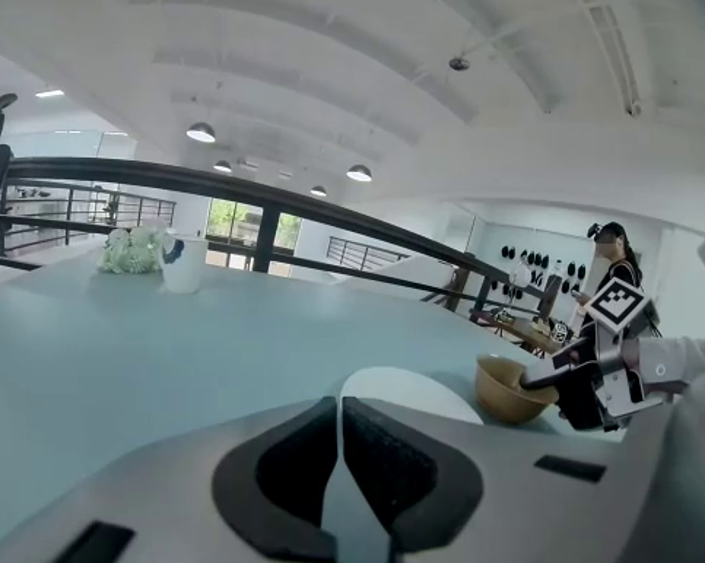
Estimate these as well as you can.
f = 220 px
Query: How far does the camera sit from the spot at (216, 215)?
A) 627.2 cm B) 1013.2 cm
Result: A
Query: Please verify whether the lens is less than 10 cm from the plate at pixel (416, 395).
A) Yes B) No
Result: B
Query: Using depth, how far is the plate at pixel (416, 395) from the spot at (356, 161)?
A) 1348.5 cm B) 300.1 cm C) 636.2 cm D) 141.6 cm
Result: C
